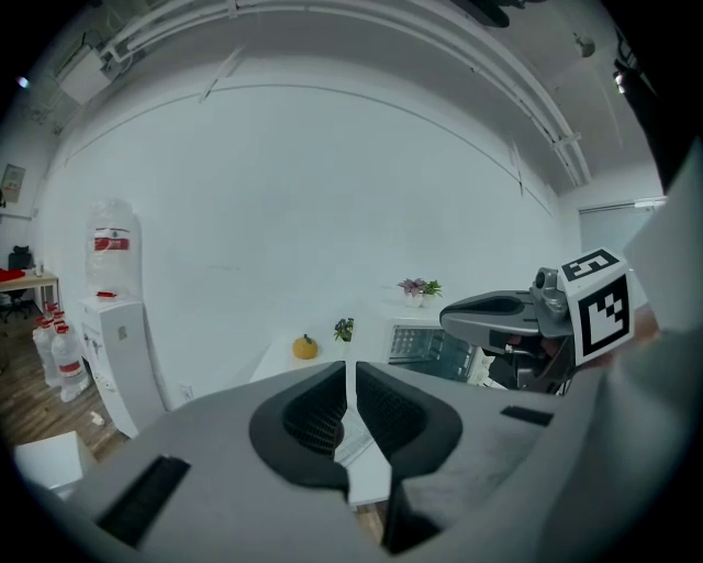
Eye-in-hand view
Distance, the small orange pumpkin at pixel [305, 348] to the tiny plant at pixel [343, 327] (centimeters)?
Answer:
roughly 17.5cm
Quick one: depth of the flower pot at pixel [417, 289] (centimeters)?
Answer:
roughly 45.5cm
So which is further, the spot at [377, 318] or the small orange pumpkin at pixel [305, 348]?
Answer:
the small orange pumpkin at pixel [305, 348]
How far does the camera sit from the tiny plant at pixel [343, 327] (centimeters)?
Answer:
roughly 68.5cm
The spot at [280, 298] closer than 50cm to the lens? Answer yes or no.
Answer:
no
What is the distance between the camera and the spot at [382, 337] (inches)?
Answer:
roughly 13.4in
